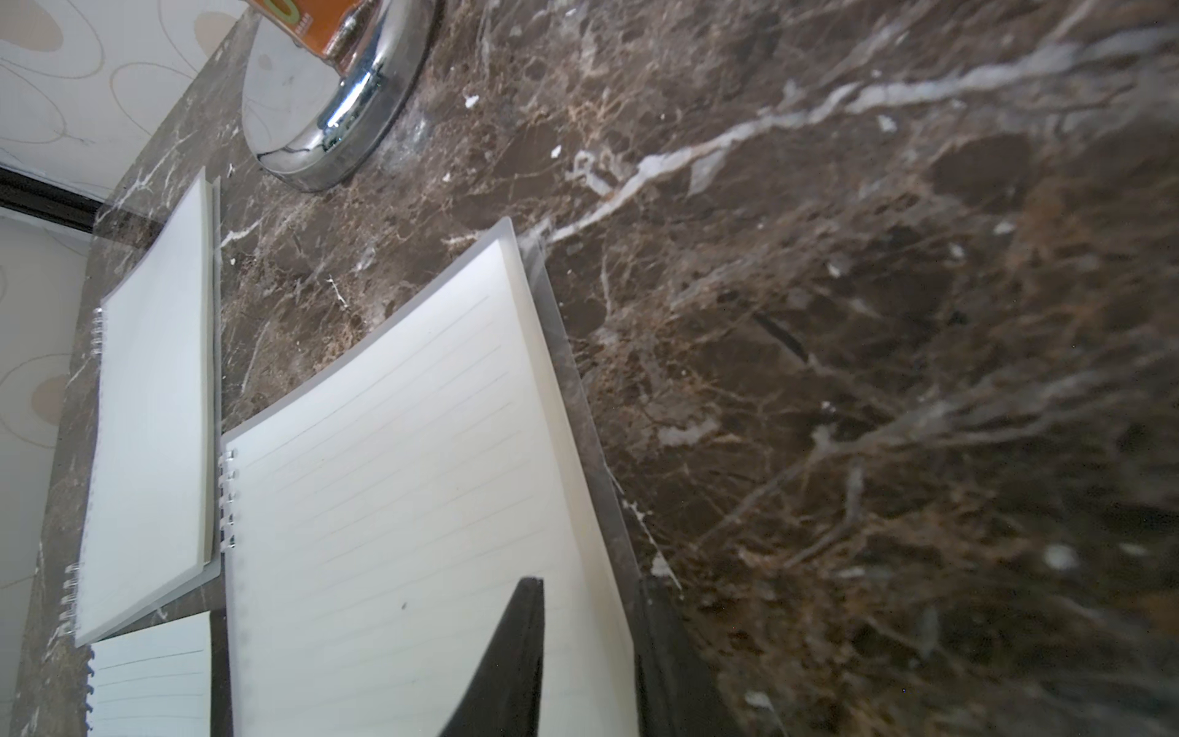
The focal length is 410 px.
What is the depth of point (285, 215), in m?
0.238
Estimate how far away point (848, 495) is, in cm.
8.8
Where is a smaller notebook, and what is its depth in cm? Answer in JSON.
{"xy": [149, 682], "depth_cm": 22.6}
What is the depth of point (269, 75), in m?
0.225
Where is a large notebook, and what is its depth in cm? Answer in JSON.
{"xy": [149, 538], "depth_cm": 24.8}
